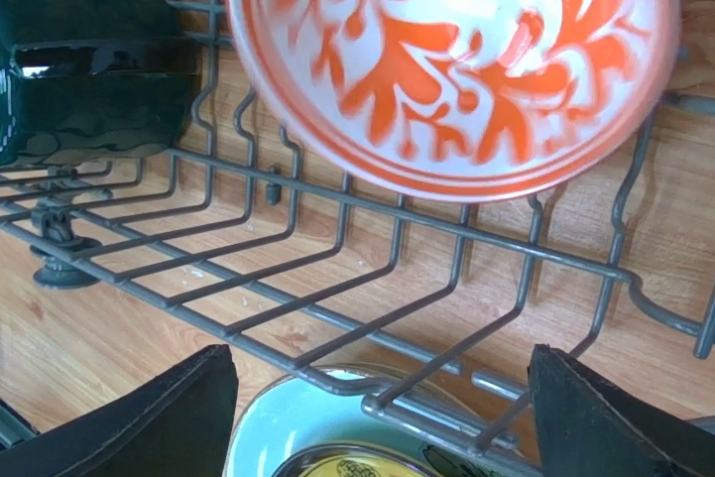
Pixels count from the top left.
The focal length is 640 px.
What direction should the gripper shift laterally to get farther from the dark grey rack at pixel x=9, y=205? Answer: Right
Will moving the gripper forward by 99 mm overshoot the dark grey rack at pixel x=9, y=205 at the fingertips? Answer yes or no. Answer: No
